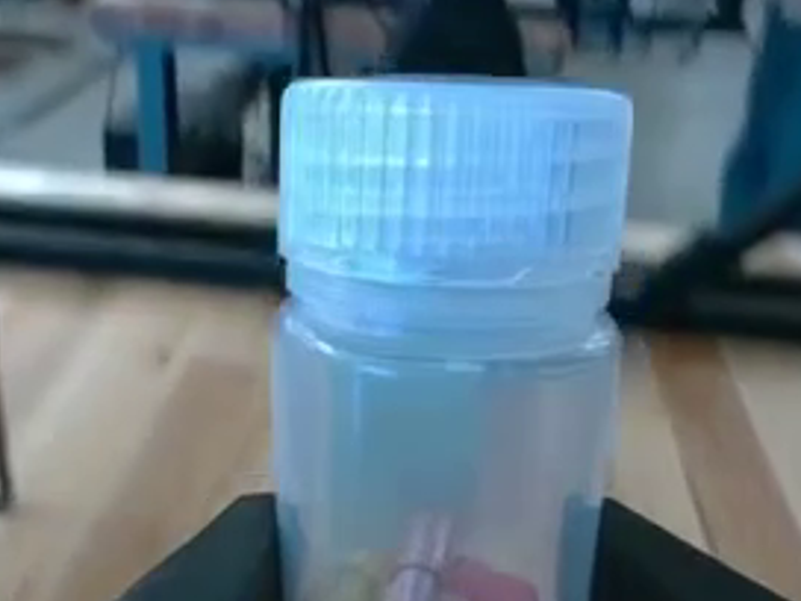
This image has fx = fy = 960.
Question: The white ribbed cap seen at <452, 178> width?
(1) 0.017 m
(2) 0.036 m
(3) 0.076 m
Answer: 1

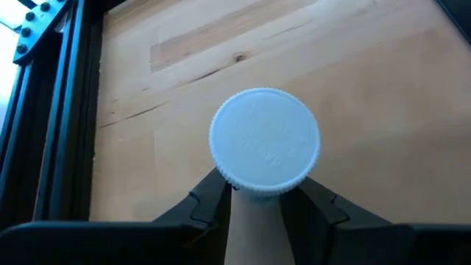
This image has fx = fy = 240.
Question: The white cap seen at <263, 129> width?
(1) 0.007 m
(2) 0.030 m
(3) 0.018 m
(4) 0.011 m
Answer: 2

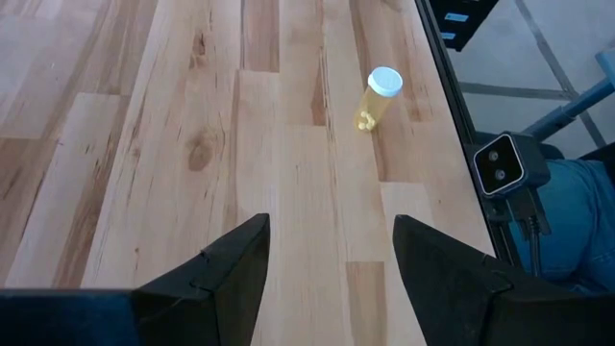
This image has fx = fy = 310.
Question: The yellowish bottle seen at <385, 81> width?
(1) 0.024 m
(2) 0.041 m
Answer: 1

